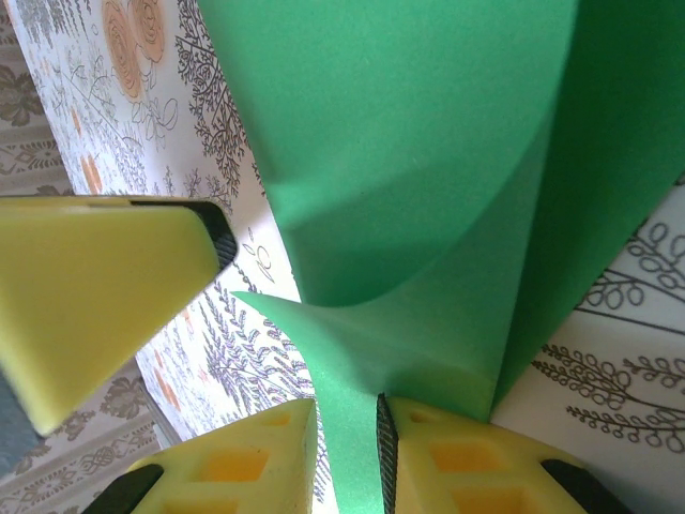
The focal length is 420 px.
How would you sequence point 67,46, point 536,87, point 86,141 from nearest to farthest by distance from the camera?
point 536,87 → point 67,46 → point 86,141

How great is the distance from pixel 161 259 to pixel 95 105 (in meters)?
0.218

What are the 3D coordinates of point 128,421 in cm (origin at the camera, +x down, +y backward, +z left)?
(24.4, -61.3, 32.1)

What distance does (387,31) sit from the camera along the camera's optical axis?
6.3 centimetres

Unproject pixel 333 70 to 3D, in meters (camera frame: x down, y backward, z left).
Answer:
(-0.034, -0.076, 0.002)

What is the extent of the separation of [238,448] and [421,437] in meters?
0.031

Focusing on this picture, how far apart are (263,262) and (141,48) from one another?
0.095 m

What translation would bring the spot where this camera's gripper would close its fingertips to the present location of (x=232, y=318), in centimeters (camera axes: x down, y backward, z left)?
(-1.1, -7.6, 4.7)

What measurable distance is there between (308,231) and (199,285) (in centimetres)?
3.1

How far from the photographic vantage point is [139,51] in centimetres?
15.3

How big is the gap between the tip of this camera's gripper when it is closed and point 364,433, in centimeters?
1.8

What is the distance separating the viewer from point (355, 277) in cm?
9.0

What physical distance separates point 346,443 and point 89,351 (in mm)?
76

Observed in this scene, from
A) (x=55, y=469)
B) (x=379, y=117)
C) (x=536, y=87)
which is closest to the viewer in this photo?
(x=536, y=87)

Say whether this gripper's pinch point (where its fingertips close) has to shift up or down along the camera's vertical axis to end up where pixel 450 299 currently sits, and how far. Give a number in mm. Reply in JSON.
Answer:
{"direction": "up", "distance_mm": 28}

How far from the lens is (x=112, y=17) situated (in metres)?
0.165

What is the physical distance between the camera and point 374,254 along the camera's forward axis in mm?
83

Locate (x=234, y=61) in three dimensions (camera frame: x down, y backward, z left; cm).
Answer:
(-4.8, -10.2, 2.7)

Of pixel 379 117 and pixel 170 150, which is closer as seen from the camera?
pixel 379 117

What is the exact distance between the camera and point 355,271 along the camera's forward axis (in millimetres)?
90

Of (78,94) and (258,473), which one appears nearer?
(258,473)

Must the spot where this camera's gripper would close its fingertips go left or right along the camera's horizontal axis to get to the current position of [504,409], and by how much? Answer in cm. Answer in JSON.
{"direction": "right", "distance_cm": 2.6}

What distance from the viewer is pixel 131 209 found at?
7.2 centimetres

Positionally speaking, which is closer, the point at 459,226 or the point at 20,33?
the point at 459,226

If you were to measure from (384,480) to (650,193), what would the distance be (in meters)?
0.074

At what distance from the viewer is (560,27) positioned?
0.046 m

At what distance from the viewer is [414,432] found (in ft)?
0.236
